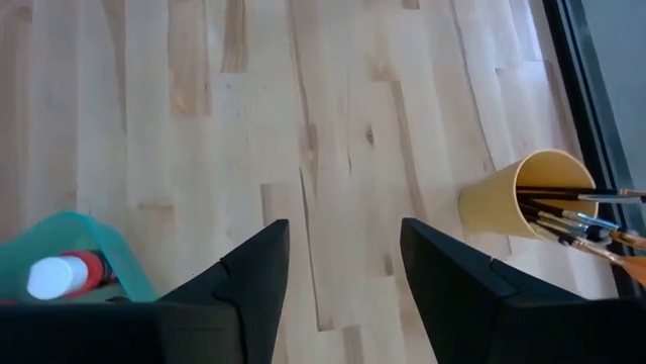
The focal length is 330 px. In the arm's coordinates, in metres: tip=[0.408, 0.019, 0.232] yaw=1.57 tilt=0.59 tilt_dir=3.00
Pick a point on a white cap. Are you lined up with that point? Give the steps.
White cap: at (59, 272)
Where the gripper would land: (309, 248)
Error right in the image: about -0.174 m
Error up in the image: about -0.019 m
Image right, in the arm's axes = (cos(yaw), sin(yaw)) = (cos(1.57), sin(1.57)) = (0.001, 1.000)
Image up, in the arm's axes = (-sin(yaw), cos(yaw)) = (-1.000, 0.001)
Move = error right * image right + error up * image up = -0.174 * (0.001, 1.000) + (-0.019) * (-1.000, 0.001) = (0.019, -0.174) m
Goal = tip + move = (0.408, 0.019) + (0.019, -0.174) = (0.427, -0.155) m
Distance to move = sqrt(0.019^2 + (-0.174)^2) = 0.175 m
Lined up (within 0.02 m)? 0.175 >= 0.02, so no
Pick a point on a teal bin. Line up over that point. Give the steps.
Teal bin: at (68, 232)
Where the gripper would land: (309, 248)
Error right in the image: about -0.218 m
Error up in the image: about 0.012 m
Image right, in the arm's axes = (cos(yaw), sin(yaw)) = (cos(1.57), sin(1.57)) = (0.001, 1.000)
Image up, in the arm's axes = (-sin(yaw), cos(yaw)) = (-1.000, 0.001)
Move = error right * image right + error up * image up = -0.218 * (0.001, 1.000) + 0.012 * (-1.000, 0.001) = (-0.012, -0.218) m
Goal = tip + move = (0.408, 0.019) + (-0.012, -0.218) = (0.396, -0.199) m
Distance to move = sqrt((-0.012)^2 + (-0.218)^2) = 0.218 m
Lined up already (within 0.02 m)? 0.218 >= 0.02, so no
